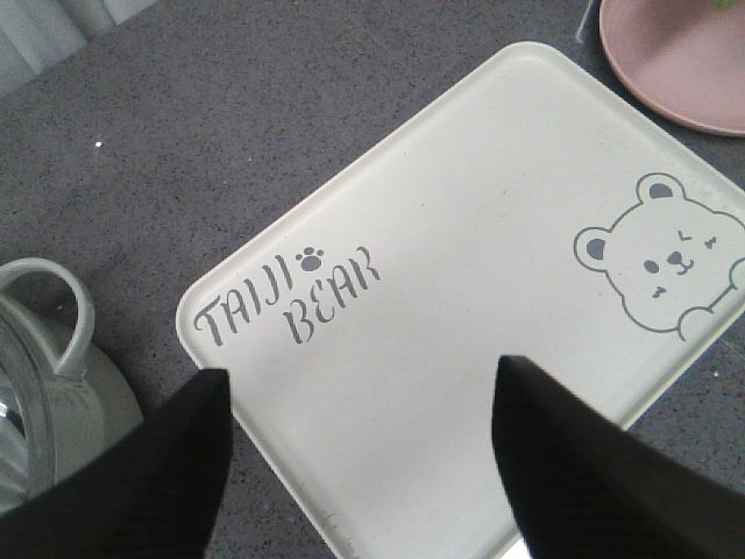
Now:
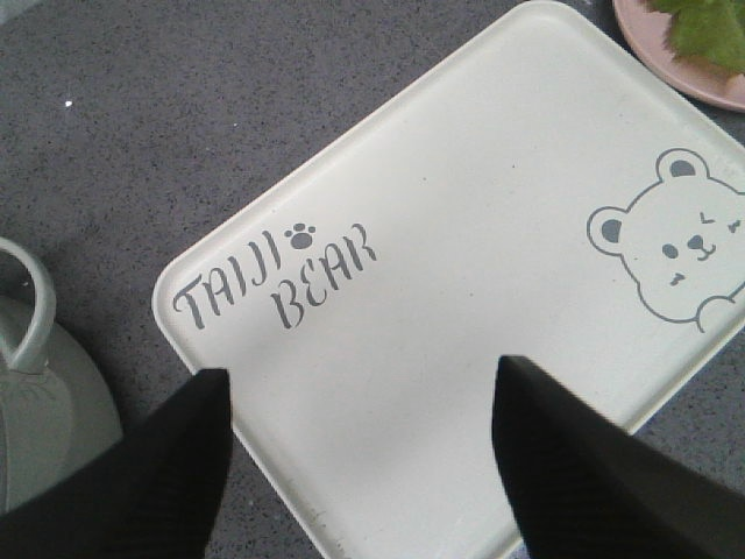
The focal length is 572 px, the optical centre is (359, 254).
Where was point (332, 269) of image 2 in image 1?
[339, 289]
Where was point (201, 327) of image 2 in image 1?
[220, 344]
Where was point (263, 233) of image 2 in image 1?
[276, 257]
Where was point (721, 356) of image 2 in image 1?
[702, 363]
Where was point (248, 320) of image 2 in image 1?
[263, 337]
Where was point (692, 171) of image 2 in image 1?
[669, 193]
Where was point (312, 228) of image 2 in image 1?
[320, 252]
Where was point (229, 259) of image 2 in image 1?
[245, 281]
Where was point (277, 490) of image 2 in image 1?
[291, 493]
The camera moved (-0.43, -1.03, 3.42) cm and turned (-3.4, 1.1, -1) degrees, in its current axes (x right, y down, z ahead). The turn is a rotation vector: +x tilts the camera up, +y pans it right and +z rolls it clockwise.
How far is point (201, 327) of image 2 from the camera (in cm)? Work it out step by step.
In image 1: (220, 344)
Lens distortion: small
Without the rotation = (220, 344) rotated by (3.4, -1.1, 1) degrees = (208, 307)
Parallax in y = 307 - 327 = -20 px
Pixels from centre = 307 - 254 = 53 px
Depth = (focal length * move down - pixels from centre * move ahead) / parallax = (572 * (-1.03) - 53 * 3.42) / (-20) = (-589.16 - 181.26) / (-20) = -770.42 / (-20) = 38.5 cm
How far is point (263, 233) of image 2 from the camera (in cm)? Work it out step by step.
In image 1: (276, 257)
Lens distortion: small
Without the rotation = (276, 257) rotated by (3.4, -1.1, 1) degrees = (265, 221)
Parallax in y = 221 - 233 = -12 px
Pixels from centre = 221 - 254 = -33 px
Depth = (focal length * move down - pixels from centre * move ahead) / parallax = (572 * (-1.03) - (-33) * 3.42) / (-12) = (-589.16 - (-112.86)) / (-12) = -476.3 / (-12) = 39.7 cm
